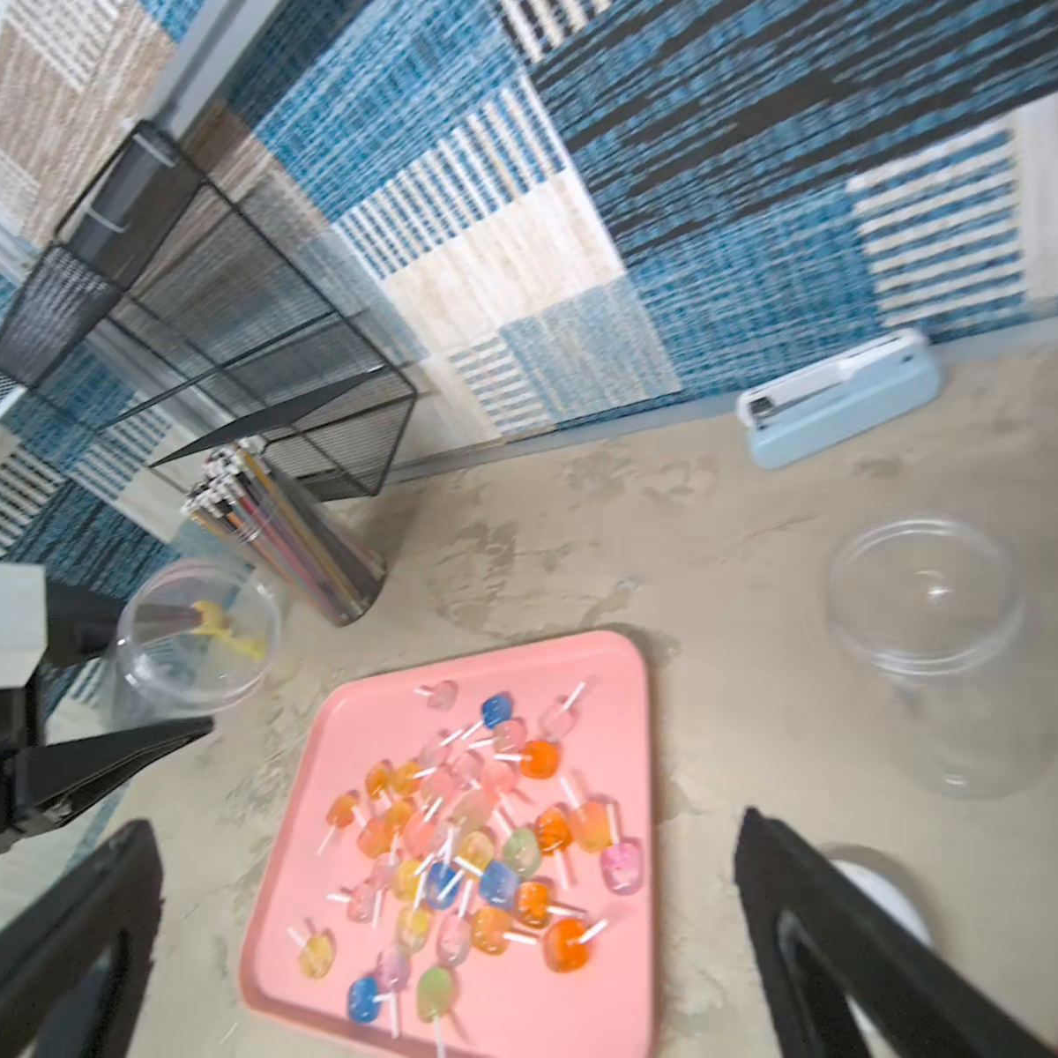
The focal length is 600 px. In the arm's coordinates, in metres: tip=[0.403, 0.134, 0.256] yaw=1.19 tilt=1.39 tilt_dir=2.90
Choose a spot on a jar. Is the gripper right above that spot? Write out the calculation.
Jar: pixel (198, 636)
Spot straight below the gripper: below the picture
Offset right in the picture ~ -0.150 m
Offset up in the picture ~ 0.127 m
Picture right, in the arm's axes = (cos(yaw), sin(yaw)) = (cos(1.19), sin(1.19)) = (0.372, 0.928)
Picture up, in the arm's axes = (-sin(yaw), cos(yaw)) = (-0.928, 0.372)
Move = offset right * picture right + offset up * picture up = -0.150 * (0.372, 0.928) + 0.127 * (-0.928, 0.372) = (-0.174, -0.092) m
New position = tip + move = (0.403, 0.134) + (-0.174, -0.092) = (0.229, 0.042) m
Distance to move = sqrt((-0.174)**2 + (-0.092)**2) = 0.197 m
Lined up (within 0.02 m)? 0.197 >= 0.02, so no
